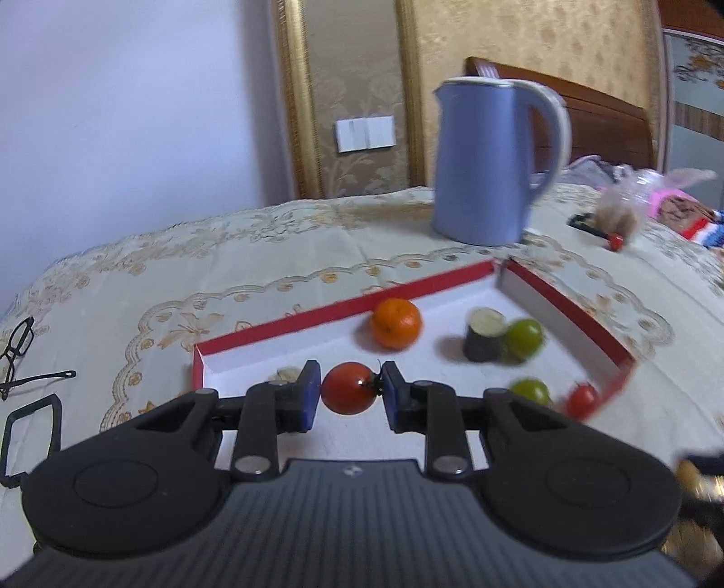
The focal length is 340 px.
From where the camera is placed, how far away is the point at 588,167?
1.109 metres

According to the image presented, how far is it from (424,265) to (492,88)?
25.1 cm

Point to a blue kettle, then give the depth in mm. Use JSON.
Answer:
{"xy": [489, 158], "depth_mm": 392}

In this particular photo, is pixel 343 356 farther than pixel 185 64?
No

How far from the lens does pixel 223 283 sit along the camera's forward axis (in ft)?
1.343

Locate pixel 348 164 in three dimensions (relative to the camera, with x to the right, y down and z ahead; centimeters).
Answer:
(-1.2, -34.1, 90.5)

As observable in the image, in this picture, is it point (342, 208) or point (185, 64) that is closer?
point (342, 208)

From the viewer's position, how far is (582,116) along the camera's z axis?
114.0cm

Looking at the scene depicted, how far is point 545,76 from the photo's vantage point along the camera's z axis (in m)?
1.008

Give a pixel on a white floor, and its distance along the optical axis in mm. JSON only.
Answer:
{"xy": [347, 441], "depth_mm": 212}

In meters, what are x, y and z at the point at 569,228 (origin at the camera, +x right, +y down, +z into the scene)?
(0.370, -0.098, 0.485)

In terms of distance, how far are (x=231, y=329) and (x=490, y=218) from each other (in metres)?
0.355

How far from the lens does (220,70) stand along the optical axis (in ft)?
2.372

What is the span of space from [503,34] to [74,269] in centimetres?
152.2

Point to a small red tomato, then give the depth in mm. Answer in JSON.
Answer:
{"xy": [583, 399], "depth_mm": 184}

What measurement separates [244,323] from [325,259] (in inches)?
5.95

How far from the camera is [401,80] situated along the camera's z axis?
2.766 feet

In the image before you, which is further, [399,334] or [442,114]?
[442,114]

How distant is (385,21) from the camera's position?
738 mm

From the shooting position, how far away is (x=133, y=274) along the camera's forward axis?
17.97 inches
